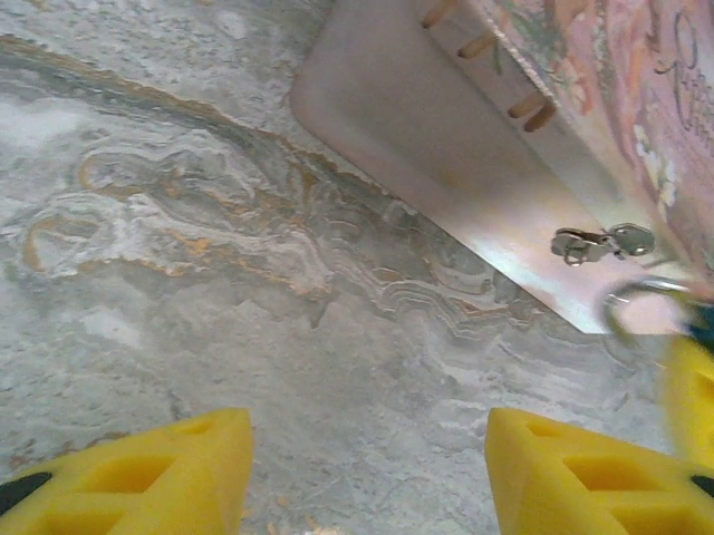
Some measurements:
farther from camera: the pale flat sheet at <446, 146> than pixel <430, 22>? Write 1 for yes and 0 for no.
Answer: 1
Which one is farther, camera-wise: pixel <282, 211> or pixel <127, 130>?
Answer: pixel <282, 211>
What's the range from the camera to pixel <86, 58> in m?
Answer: 0.132
